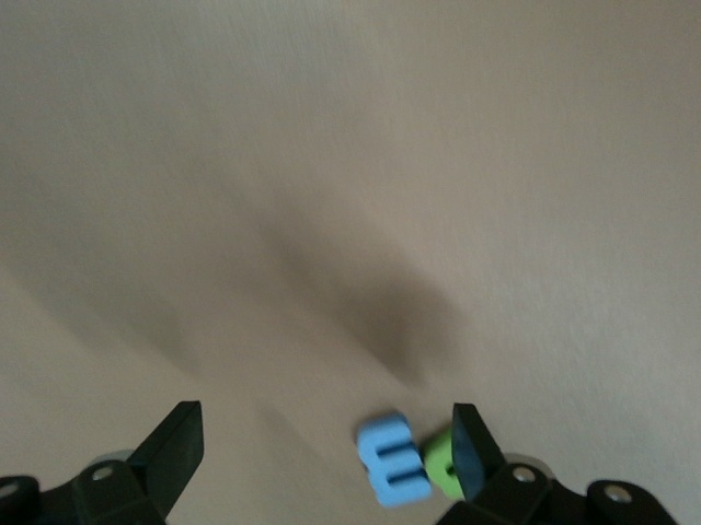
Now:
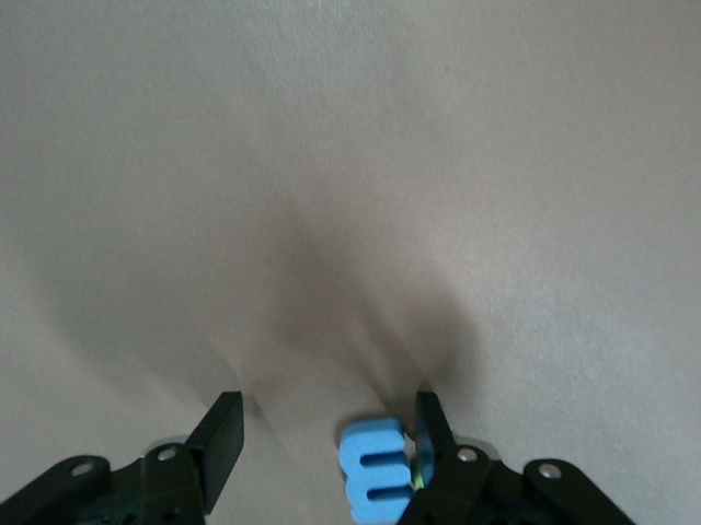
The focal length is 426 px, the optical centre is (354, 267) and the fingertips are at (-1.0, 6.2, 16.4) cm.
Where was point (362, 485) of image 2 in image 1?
[381, 472]
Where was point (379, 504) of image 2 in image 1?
[400, 489]
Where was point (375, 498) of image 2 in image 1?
[395, 483]
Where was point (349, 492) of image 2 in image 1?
[372, 481]
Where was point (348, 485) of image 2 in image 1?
[370, 475]
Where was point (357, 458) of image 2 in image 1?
[373, 449]
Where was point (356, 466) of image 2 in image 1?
[369, 454]
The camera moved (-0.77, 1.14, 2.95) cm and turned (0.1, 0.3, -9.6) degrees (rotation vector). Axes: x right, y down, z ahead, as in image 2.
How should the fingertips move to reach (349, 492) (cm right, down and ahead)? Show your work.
Match in image 1: (372, 481)
Lens distortion: small, but there's too little parallax to triangulate reliably
Estimated depth ≈ 14.9 cm
Right of the camera ≈ -0.1 cm
Down from the camera ≈ 8.0 cm
From the fingertips = (right, down, depth) - fingertips = (-0.1, 8.0, 14.9) - (-1.0, 6.2, 16.4) = (0.9, 1.8, -1.5) cm
If I closed now, would that point be between the fingertips? maybe
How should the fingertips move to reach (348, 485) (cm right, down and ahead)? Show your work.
Match in image 1: (370, 475)
Lens distortion: small, but there's too little parallax to triangulate reliably
Estimated depth ≈ 14.9 cm
Right of the camera = (x - centre x) * depth / focal length = (348 - 354) * 14.9 / 426 = -0.2 cm
Down from the camera = (y - centre y) * depth / focal length = (485 - 267) * 14.9 / 426 = 7.6 cm
From the fingertips = (right, down, depth) - fingertips = (-0.2, 7.6, 14.9) - (-1.0, 6.2, 16.4) = (0.8, 1.4, -1.5) cm
If I closed now, would that point be between the fingertips? maybe
